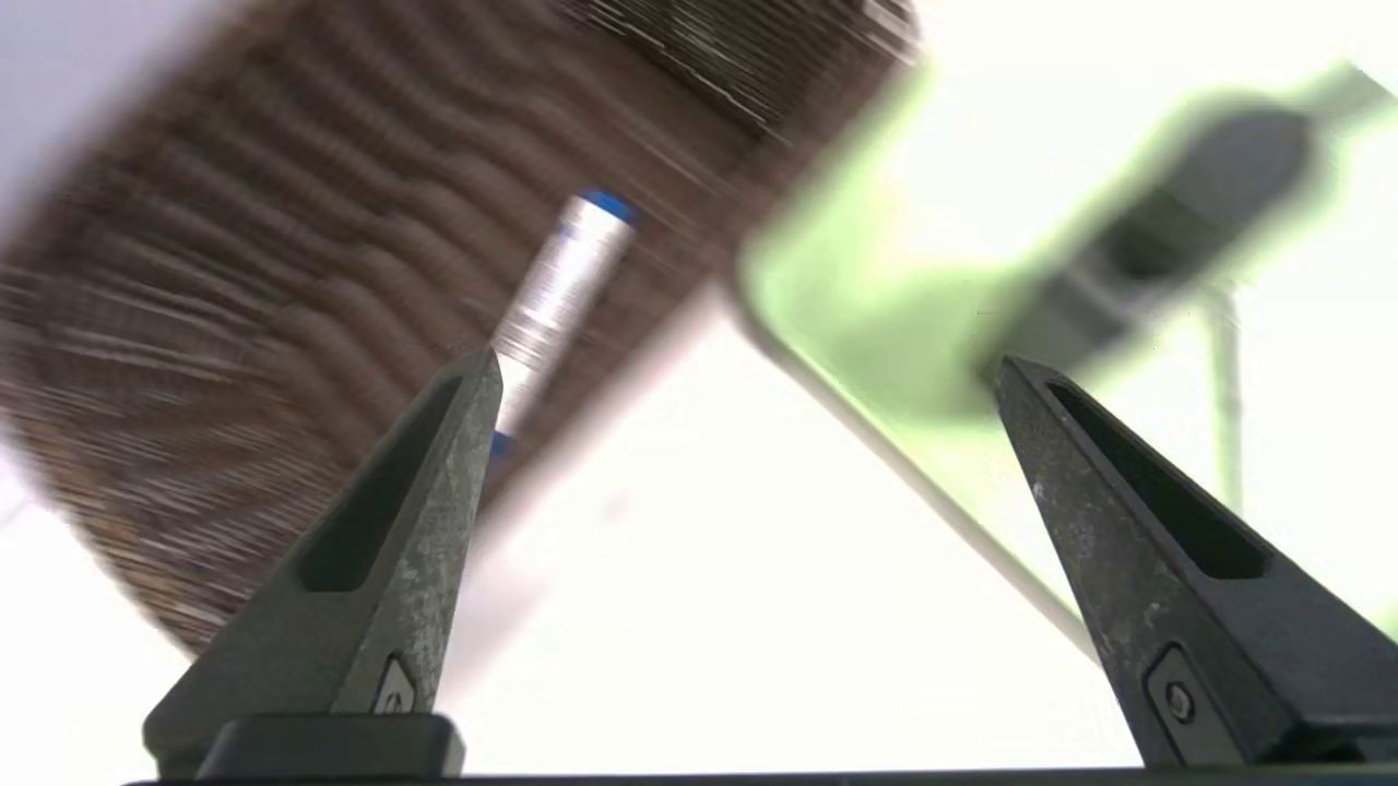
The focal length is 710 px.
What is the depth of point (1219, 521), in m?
0.083
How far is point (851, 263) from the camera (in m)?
0.293
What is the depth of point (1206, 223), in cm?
14.6
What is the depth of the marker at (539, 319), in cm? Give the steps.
True span ~ 3.1 cm
Edge pixels: (511, 303), (570, 337)
Span in the image = sqrt((570 - 511)**2 + (337 - 303)**2) = 68 px
Depth = focal length * true span / span in the image = 710 * 3.1 / 68 = 32.4 cm
